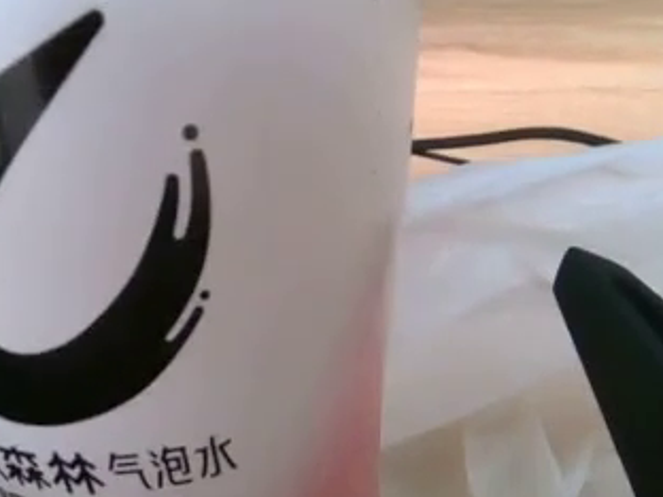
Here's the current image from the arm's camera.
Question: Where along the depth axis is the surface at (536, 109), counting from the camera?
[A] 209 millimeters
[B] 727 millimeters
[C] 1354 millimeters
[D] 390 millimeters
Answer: [D]

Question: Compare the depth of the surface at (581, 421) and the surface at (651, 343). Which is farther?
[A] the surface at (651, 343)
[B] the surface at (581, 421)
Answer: [B]

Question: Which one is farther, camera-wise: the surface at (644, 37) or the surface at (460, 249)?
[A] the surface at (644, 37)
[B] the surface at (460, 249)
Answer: [A]

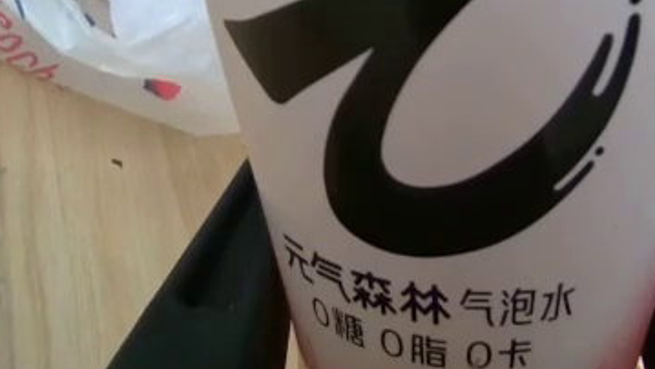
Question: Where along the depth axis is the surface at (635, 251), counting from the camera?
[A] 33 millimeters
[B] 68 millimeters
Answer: [B]

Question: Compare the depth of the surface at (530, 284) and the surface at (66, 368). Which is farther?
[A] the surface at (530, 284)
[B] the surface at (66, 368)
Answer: [B]

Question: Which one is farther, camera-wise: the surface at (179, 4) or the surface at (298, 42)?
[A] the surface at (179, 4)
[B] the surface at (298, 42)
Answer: [A]

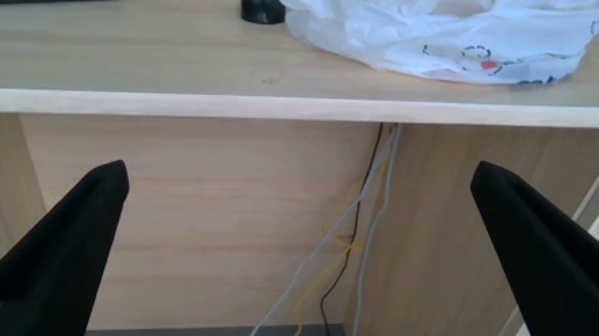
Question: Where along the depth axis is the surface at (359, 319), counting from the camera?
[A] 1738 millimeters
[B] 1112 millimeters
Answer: [B]

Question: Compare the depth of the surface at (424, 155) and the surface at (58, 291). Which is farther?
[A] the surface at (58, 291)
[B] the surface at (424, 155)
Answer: [B]

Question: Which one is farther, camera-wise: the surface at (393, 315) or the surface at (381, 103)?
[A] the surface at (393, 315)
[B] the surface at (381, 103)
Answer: [A]

